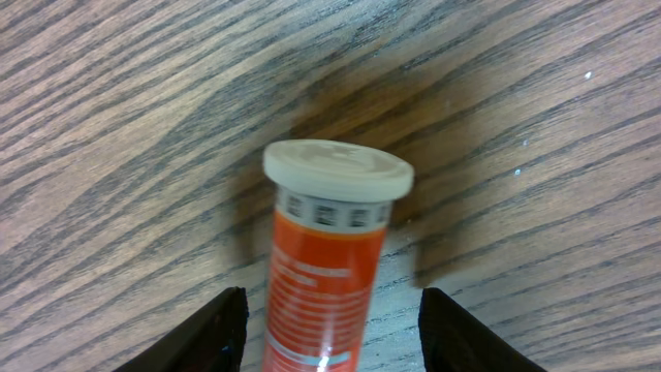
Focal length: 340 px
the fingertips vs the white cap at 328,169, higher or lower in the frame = lower
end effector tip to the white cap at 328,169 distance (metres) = 0.043
